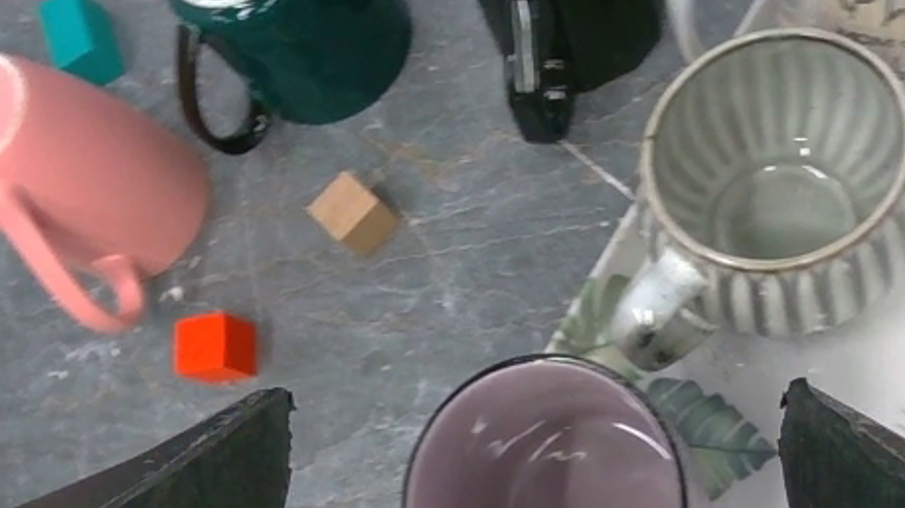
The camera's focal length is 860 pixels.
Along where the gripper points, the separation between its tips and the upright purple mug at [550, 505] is 70 millimeters.
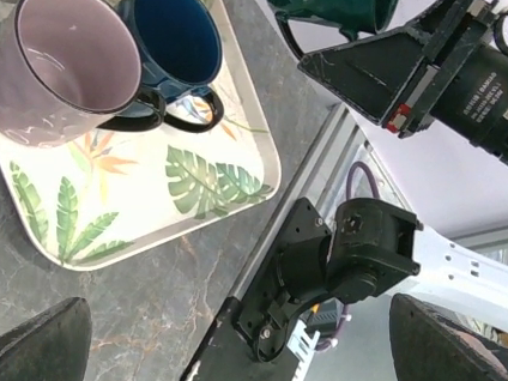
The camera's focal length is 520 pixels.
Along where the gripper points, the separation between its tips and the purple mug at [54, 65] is 279 millimeters.
